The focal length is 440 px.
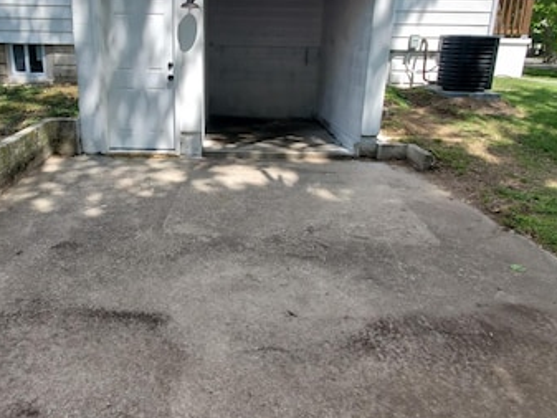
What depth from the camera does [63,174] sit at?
4.70 meters

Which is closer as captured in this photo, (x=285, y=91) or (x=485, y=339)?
(x=485, y=339)

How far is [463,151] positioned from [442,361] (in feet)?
13.3

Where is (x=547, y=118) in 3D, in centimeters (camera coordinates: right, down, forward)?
(412, -148, 736)

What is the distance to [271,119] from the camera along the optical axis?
26.8 feet

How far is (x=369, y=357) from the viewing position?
246 cm

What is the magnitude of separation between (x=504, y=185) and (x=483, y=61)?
367cm

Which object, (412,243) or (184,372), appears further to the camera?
(412,243)

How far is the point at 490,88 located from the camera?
8.16 m

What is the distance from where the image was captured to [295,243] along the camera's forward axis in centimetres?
363

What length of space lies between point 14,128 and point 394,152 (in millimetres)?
4872

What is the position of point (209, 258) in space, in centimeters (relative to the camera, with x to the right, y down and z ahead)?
(-53, 35, 330)

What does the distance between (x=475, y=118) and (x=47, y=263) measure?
6455mm

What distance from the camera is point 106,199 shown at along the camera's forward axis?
13.7ft

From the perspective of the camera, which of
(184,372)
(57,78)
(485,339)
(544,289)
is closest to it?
(184,372)

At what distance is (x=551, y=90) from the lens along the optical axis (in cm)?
943

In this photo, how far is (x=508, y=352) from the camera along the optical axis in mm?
2608

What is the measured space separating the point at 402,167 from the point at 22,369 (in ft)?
15.5

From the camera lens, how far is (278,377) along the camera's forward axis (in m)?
2.26

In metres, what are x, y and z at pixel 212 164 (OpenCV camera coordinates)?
(-0.85, -0.58, 5.48)

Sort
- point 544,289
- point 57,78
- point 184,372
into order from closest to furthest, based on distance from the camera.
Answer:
1. point 184,372
2. point 544,289
3. point 57,78

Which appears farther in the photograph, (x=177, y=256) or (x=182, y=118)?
(x=182, y=118)

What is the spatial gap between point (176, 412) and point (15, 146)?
3535mm
